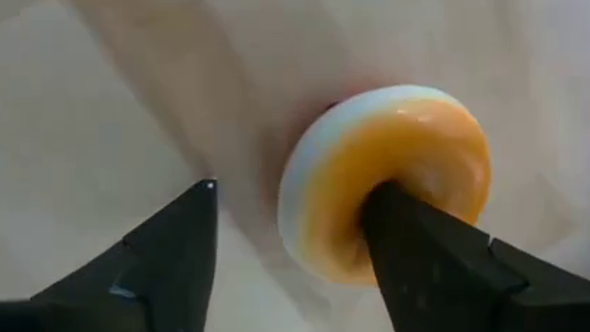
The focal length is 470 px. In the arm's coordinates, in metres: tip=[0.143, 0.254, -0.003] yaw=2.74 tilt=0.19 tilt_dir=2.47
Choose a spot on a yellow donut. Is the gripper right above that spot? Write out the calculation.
Yellow donut: pixel (401, 135)
Where the gripper would land: (302, 203)
Gap right in the image ≈ 0.019 m
Gap up in the image ≈ 0.019 m
Image right, in the arm's axes = (cos(yaw), sin(yaw)) = (cos(2.74), sin(2.74)) = (-0.920, 0.391)
Image up, in the arm's axes = (-sin(yaw), cos(yaw)) = (-0.391, -0.920)
Move = gap right × image right + gap up × image up = 0.019 × (-0.920, 0.391) + 0.019 × (-0.391, -0.920) = (-0.025, -0.010) m
New position = tip + move = (0.143, 0.254) + (-0.025, -0.010) = (0.118, 0.244) m
Distance to move = √((-0.025)² + (-0.010)²) = 0.027 m
Lined up (within 0.02 m)? 0.027 ≥ 0.02, so no
